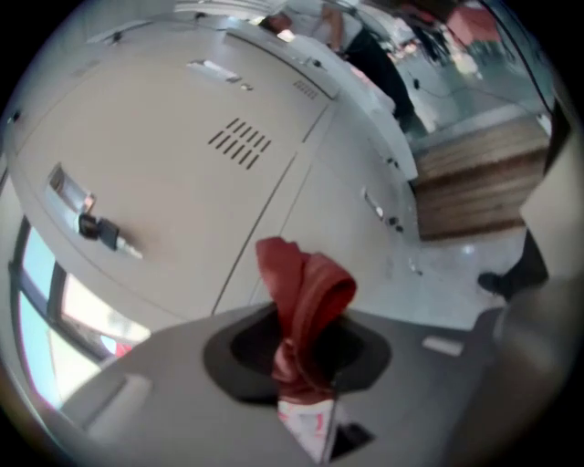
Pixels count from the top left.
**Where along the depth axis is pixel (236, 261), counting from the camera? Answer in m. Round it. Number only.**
0.13

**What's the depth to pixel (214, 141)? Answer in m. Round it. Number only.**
0.13

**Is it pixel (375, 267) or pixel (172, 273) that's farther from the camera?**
pixel (375, 267)

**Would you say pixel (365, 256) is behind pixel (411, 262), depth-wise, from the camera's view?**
nope

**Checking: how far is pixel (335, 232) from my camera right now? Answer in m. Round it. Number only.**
0.22

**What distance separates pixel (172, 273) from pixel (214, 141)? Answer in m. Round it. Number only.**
0.15

